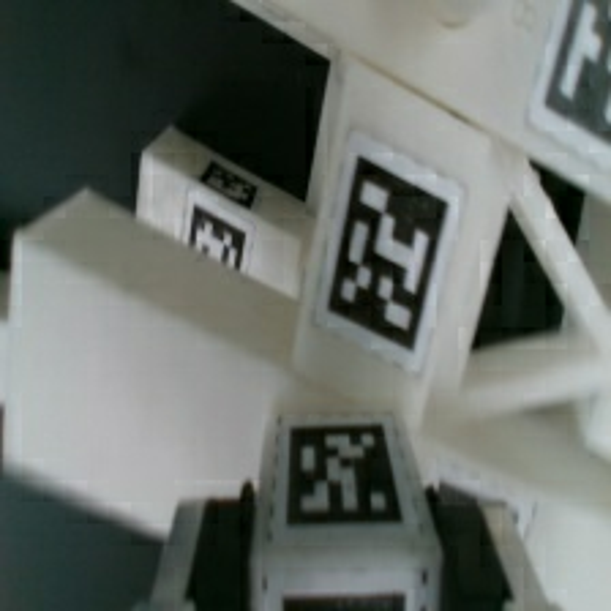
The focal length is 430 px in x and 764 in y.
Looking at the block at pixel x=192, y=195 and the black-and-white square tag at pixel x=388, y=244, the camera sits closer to the black-and-white square tag.
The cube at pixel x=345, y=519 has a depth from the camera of 2.7 in.
